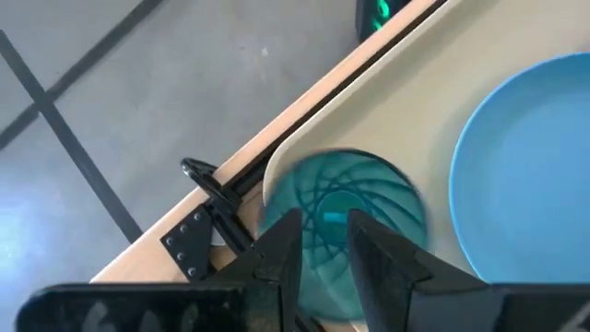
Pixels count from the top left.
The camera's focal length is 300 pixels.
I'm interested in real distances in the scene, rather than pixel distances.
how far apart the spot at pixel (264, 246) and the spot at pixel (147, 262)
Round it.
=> 35 cm.
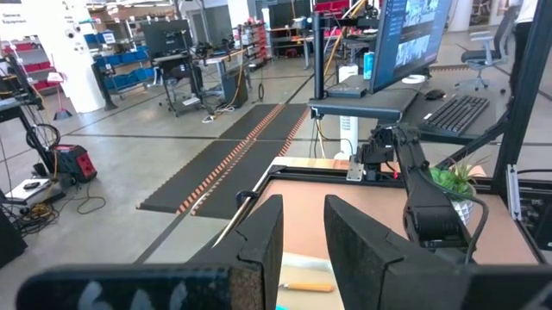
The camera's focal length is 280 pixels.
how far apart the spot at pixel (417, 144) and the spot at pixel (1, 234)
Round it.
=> 297 cm.
